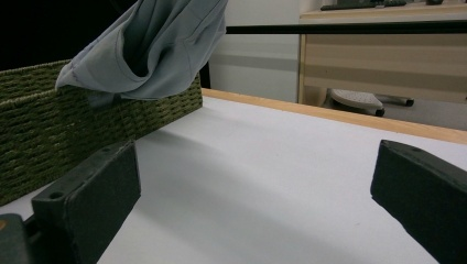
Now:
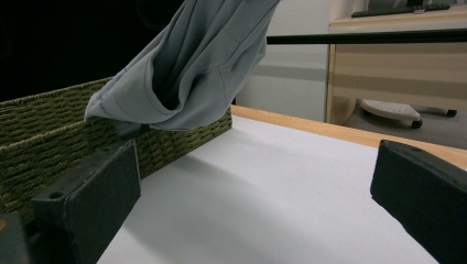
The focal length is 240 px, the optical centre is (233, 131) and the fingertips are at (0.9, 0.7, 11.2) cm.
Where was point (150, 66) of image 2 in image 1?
[121, 36]
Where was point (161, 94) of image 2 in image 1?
[132, 63]
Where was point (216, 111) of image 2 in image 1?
[182, 82]
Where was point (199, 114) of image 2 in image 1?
[168, 84]
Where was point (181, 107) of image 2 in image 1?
[150, 75]
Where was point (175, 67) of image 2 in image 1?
[145, 40]
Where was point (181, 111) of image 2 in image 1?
[150, 79]
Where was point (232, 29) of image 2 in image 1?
[195, 6]
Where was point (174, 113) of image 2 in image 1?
[144, 81]
